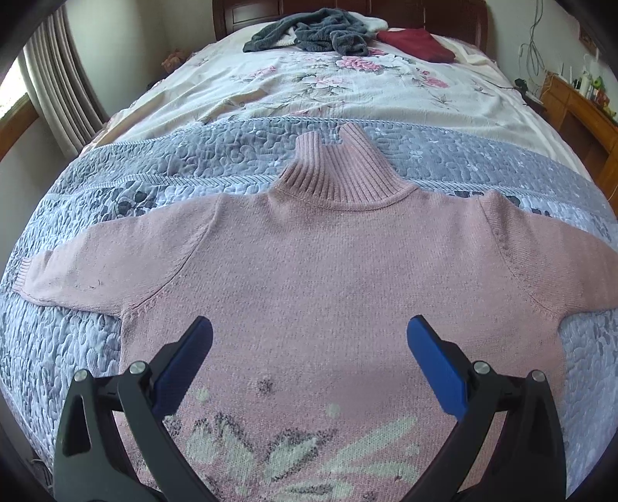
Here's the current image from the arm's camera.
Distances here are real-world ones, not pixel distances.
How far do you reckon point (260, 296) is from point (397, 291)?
Around 124 mm, point to point.
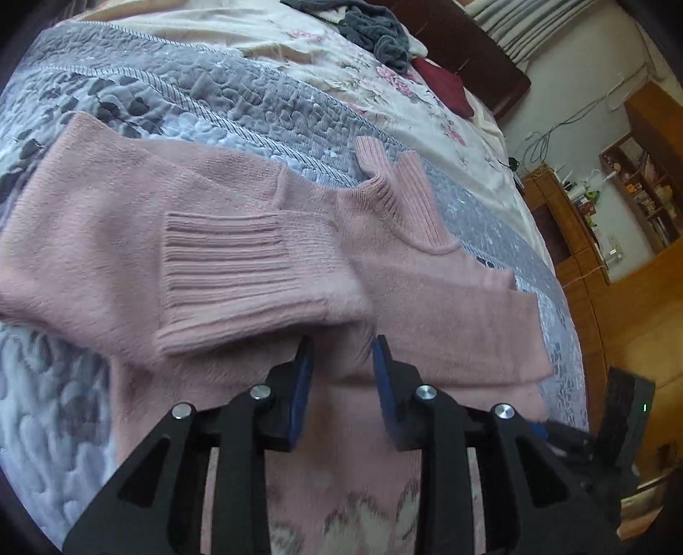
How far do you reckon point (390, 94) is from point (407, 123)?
Around 135 mm, point to point.
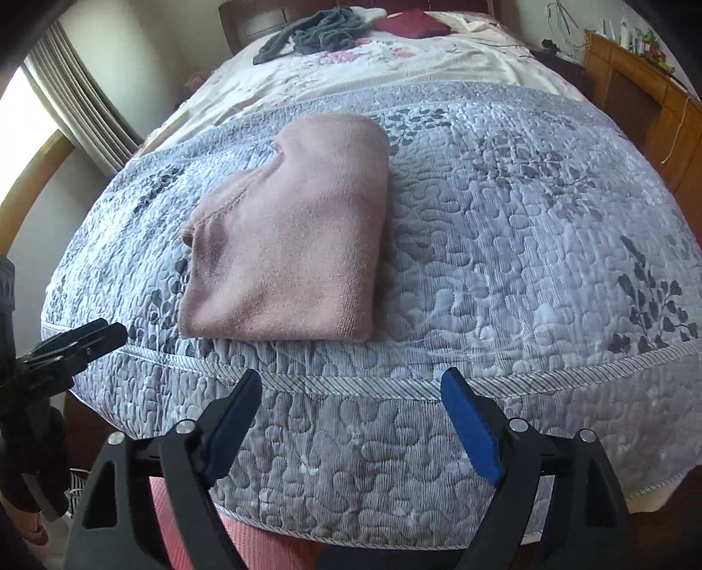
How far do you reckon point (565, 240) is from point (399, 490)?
Around 289 mm, point to point.
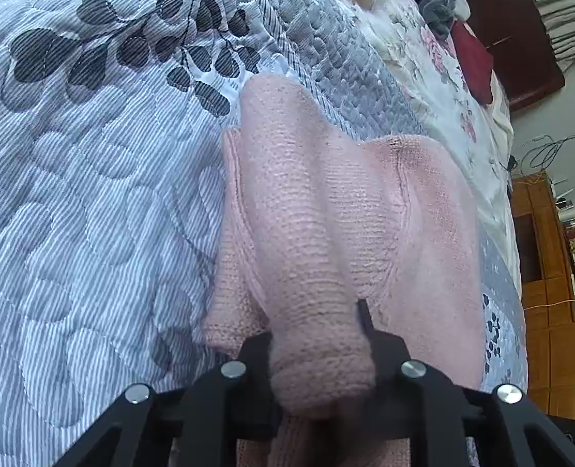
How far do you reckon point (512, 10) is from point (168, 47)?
Around 1795 mm, point to point.
